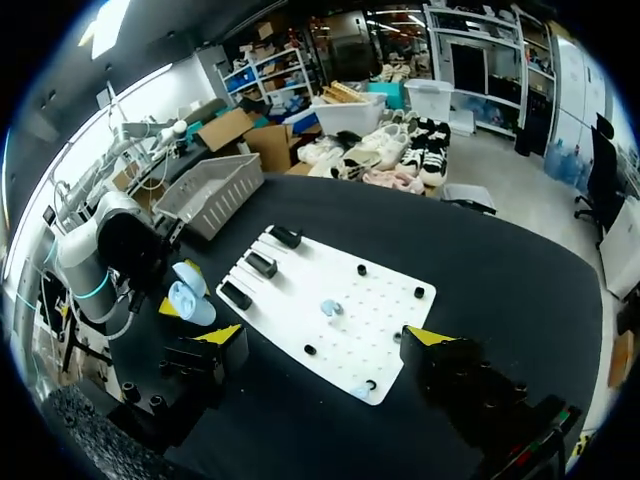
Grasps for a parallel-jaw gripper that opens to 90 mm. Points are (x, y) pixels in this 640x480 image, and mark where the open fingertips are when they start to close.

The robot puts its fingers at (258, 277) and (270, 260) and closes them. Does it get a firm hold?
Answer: Yes

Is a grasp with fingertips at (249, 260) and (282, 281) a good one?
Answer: Yes

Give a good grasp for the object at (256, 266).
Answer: [[257, 280], [273, 258]]

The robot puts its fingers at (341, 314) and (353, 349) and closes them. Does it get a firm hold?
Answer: No

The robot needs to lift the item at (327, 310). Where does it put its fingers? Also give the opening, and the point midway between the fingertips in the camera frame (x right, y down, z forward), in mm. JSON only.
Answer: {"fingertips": [[314, 331], [351, 291]], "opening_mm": 66, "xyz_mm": [11, 72, 245]}

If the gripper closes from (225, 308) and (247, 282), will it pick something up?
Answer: Yes

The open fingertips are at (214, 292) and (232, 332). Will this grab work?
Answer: No

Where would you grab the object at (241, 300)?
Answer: [[230, 308], [247, 286]]

